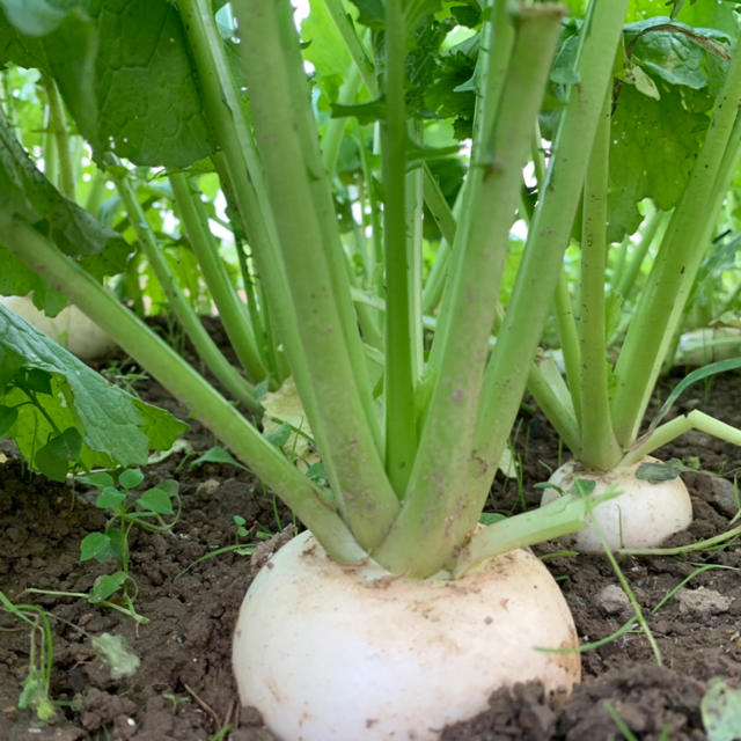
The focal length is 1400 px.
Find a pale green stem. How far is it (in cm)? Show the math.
Pixel: (471, 316)
Opposite edges: (416, 571), (541, 6)
Apparent size = sqrt((541 - 416)^2 + (571 - 6)^2) = 579 px
Physical size ≈ 18.2 cm
Depth = focal length * physical size / apparent size = 1400 * 18.2 / 579 = 44.0 cm
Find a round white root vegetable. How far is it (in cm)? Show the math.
Pixel: (393, 644)
Opposite edges: (233, 654), (573, 630)
Apparent size = sqrt((573 - 233)^2 + (654 - 630)^2) = 341 px
Physical size ≈ 11.0 cm
Depth = focal length * physical size / apparent size = 1400 * 11.0 / 341 = 45.2 cm
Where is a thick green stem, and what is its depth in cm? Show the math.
Pixel: (322, 203)
Opposite edges: (277, 5), (378, 449)
Apparent size = sqrt((378 - 277)^2 + (449 - 5)^2) = 455 px
Physical size ≈ 15.2 cm
Depth = focal length * physical size / apparent size = 1400 * 15.2 / 455 = 46.8 cm
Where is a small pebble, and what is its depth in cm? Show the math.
Pixel: (703, 601)
Opposite edges: (676, 598), (730, 603)
Apparent size = sqrt((730 - 676)^2 + (603 - 598)^2) = 54 px
Physical size ≈ 2.1 cm
Depth = focal length * physical size / apparent size = 1400 * 2.1 / 54 = 54.4 cm
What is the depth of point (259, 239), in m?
0.51
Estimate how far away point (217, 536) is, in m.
0.61
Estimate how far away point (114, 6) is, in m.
0.49
